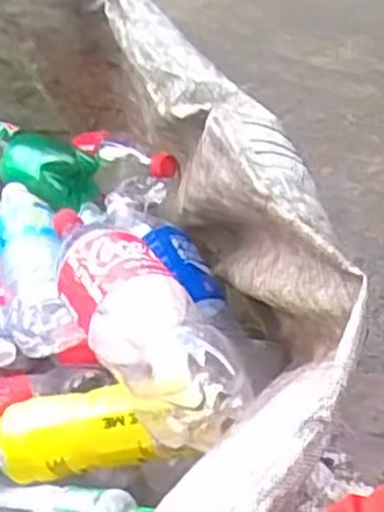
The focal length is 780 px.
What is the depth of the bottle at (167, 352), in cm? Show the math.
Endpoints: (73, 233), (224, 433)
True size ~ 23.3 cm
Size in pixels = sqrt((224 - 73)**2 + (433 - 233)**2) = 251 px
Distance = focal length * true size / size in pixels = 780 * 23.3 / 251 = 72.4 cm
